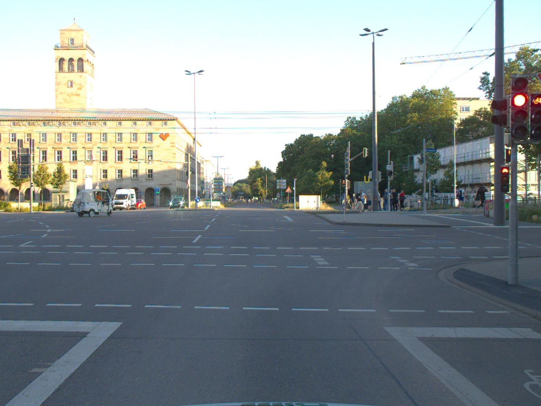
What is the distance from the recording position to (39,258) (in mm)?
13005

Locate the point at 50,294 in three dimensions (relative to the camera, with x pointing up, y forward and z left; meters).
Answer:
(-1.36, 8.41, 3.42)

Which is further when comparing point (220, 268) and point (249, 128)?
point (249, 128)

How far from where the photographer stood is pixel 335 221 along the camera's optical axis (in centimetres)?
2672

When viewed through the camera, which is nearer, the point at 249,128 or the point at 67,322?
the point at 67,322

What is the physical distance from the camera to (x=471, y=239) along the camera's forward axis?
18655 millimetres

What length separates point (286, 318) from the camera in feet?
23.4

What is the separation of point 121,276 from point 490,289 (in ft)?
22.1

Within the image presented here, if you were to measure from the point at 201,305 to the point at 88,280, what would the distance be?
3061 mm

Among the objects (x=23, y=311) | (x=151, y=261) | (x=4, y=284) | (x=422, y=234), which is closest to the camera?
(x=23, y=311)

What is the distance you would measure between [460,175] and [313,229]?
60123 mm

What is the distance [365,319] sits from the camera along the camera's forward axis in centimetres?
723

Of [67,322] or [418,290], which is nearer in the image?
[67,322]

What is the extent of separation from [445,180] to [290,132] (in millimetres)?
39177

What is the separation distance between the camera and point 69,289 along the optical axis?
883 cm

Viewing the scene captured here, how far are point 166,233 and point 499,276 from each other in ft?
43.8

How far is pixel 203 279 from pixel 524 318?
5.40 m

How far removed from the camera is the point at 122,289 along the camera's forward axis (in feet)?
29.4

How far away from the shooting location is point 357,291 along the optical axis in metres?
9.31

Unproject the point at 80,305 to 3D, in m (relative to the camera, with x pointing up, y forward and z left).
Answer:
(-1.38, 7.66, 2.69)

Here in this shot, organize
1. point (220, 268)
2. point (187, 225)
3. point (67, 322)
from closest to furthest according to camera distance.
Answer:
1. point (67, 322)
2. point (220, 268)
3. point (187, 225)

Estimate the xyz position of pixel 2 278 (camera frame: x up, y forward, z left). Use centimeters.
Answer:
(-134, 1002, 497)

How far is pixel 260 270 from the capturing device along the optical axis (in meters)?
11.5
